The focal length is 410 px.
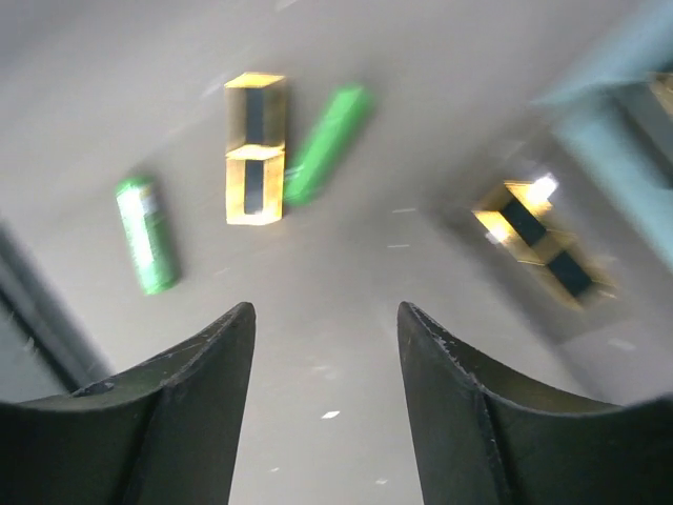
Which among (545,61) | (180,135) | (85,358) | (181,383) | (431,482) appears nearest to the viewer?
(181,383)

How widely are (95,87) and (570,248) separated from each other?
292mm

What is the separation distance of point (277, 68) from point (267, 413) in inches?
8.55

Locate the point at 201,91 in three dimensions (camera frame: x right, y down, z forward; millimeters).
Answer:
(-77, -94, 234)

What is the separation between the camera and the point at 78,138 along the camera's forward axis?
24.6 centimetres

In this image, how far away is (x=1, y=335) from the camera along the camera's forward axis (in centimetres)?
27.9

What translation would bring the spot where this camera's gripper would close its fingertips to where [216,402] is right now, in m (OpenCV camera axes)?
(-0.025, 0.015, -0.051)

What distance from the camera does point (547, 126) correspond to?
0.222 meters

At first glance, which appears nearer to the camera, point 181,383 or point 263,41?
point 181,383

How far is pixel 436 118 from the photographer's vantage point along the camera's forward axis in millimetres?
227

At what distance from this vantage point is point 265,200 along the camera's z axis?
227 mm

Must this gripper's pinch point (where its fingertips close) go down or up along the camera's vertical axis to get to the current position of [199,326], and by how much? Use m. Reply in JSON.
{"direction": "down", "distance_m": 0.026}

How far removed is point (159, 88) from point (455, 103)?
6.62 inches

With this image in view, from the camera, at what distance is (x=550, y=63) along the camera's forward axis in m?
0.216

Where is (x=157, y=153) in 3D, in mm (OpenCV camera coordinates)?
(-107, -61, 244)

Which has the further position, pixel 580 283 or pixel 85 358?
pixel 85 358

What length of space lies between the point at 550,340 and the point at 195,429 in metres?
0.231

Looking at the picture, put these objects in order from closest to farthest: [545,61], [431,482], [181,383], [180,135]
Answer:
1. [181,383]
2. [431,482]
3. [545,61]
4. [180,135]

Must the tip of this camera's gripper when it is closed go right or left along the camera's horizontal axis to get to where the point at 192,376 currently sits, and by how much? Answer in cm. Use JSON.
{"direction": "left", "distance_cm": 2.5}

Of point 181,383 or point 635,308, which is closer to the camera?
point 181,383

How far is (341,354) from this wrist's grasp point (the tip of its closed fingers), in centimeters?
12.2

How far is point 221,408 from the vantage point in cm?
10.3

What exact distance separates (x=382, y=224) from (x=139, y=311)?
168 mm

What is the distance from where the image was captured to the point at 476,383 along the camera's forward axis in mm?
79

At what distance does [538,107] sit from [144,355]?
0.938 ft

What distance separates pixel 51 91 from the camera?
0.791 ft

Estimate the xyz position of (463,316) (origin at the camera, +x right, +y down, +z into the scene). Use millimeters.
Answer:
(77, 37, 251)
